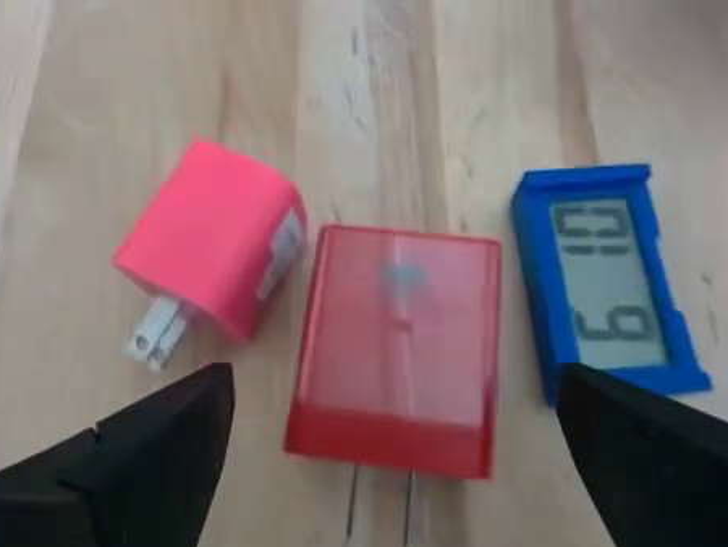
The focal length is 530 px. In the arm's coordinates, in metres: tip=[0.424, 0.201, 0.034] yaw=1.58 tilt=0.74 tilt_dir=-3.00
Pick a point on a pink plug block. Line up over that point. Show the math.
Pink plug block: at (212, 235)
Where the gripper would land: (395, 385)
Gap right in the image ≈ -0.041 m
Gap up in the image ≈ 0.034 m
Image right, in the arm's axes = (cos(yaw), sin(yaw)) = (cos(1.58), sin(1.58)) = (-0.009, 1.000)
Image up, in the arm's axes = (-sin(yaw), cos(yaw)) = (-1.000, -0.009)
Move = gap right * image right + gap up * image up = -0.041 * (-0.009, 1.000) + 0.034 * (-1.000, -0.009) = (-0.034, -0.041) m
New position = tip + move = (0.424, 0.201) + (-0.034, -0.041) = (0.390, 0.160) m
Distance to move = sqrt((-0.034)^2 + (-0.041)^2) = 0.053 m
Lined up already (within 0.02 m)? 0.053 >= 0.02, so no
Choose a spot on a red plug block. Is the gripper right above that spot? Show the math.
Red plug block: at (398, 348)
Where the gripper would land: (395, 385)
Gap right in the image ≈ 0.001 m
Gap up in the image ≈ 0.008 m
Image right, in the arm's axes = (cos(yaw), sin(yaw)) = (cos(1.58), sin(1.58)) = (-0.009, 1.000)
Image up, in the arm's axes = (-sin(yaw), cos(yaw)) = (-1.000, -0.009)
Move = gap right * image right + gap up * image up = 0.001 * (-0.009, 1.000) + 0.008 * (-1.000, -0.009) = (-0.008, 0.001) m
New position = tip + move = (0.424, 0.201) + (-0.008, 0.001) = (0.416, 0.202) m
Distance to move = sqrt((-0.008)^2 + 0.001^2) = 0.008 m
Lined up (within 0.02 m)? 0.008 < 0.02, so yes
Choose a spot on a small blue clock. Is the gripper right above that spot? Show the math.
Small blue clock: at (605, 275)
Where the gripper would land: (395, 385)
Gap right in the image ≈ 0.053 m
Gap up in the image ≈ 0.031 m
Image right, in the arm's axes = (cos(yaw), sin(yaw)) = (cos(1.58), sin(1.58)) = (-0.009, 1.000)
Image up, in the arm's axes = (-sin(yaw), cos(yaw)) = (-1.000, -0.009)
Move = gap right * image right + gap up * image up = 0.053 * (-0.009, 1.000) + 0.031 * (-1.000, -0.009) = (-0.031, 0.053) m
New position = tip + move = (0.424, 0.201) + (-0.031, 0.053) = (0.393, 0.254) m
Distance to move = sqrt((-0.031)^2 + 0.053^2) = 0.061 m
Lined up (within 0.02 m)? 0.061 >= 0.02, so no
